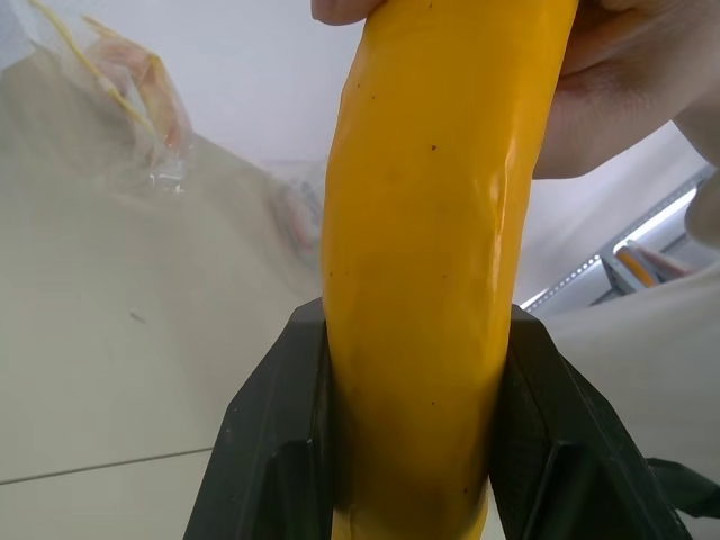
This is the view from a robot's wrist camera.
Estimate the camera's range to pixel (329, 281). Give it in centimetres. approx. 6.7 centimetres
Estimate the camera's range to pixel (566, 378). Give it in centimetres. approx. 6.3 centimetres
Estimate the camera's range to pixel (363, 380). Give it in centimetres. approx. 6.5 centimetres
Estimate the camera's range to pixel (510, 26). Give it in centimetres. approx. 6.2 centimetres
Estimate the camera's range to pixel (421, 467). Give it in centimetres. approx. 6.6 centimetres
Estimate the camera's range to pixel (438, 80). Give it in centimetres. approx. 6.2 centimetres
